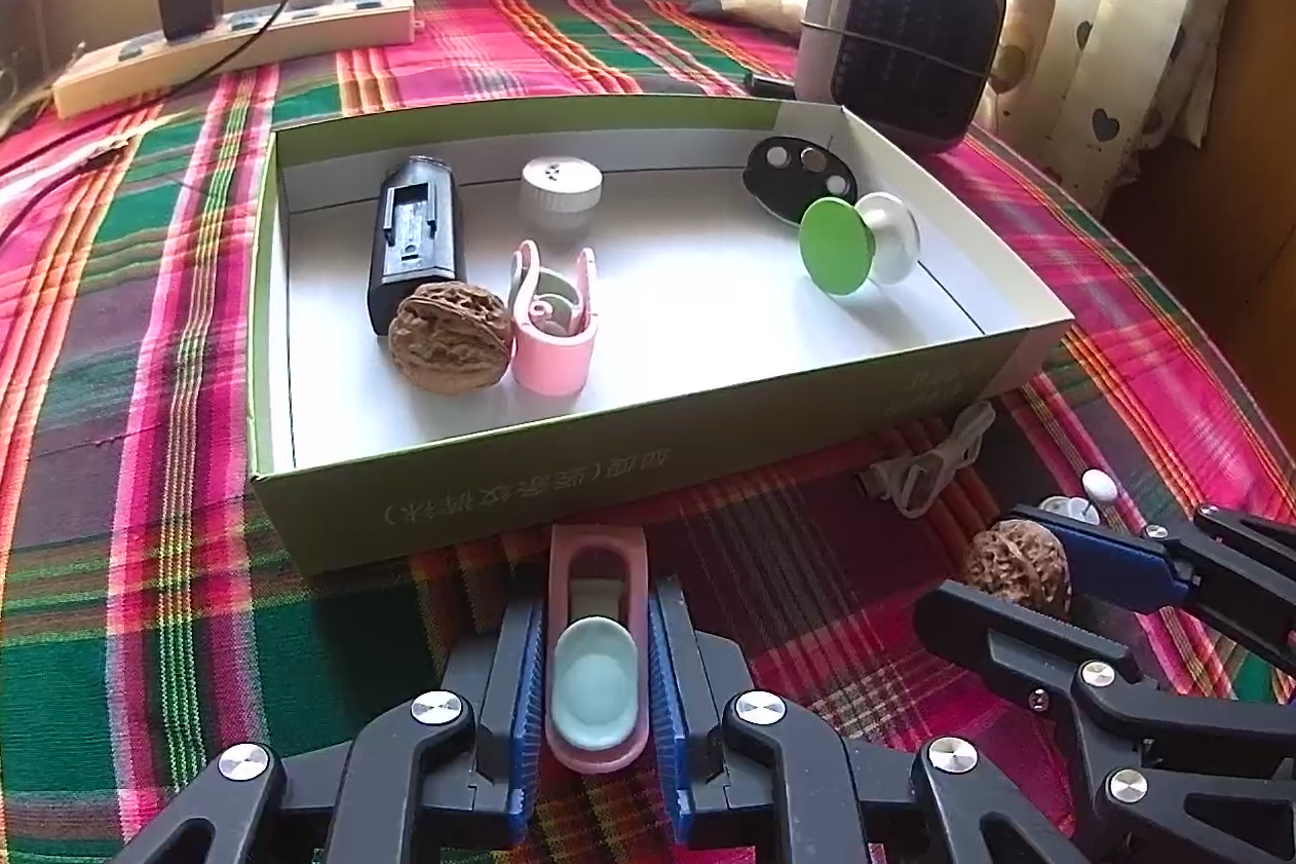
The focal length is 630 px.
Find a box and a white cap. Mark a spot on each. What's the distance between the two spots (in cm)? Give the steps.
Box: pixel (724, 290), depth ≈ 19.7 cm
White cap: pixel (559, 188), depth ≈ 19.0 cm
Offset in the image plane ≈ 6.2 cm
Depth offset = 19.7 - 19.0 = 0.7 cm
Straight-line distance = √(offset in the image plane² + depth offset²) = √(6.2² + 0.7²) = 6.2 cm
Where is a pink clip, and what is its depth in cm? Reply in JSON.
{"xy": [547, 364], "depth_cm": 15.0}
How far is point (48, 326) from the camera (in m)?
0.16
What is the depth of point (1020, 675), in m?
0.10
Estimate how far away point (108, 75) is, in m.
0.27
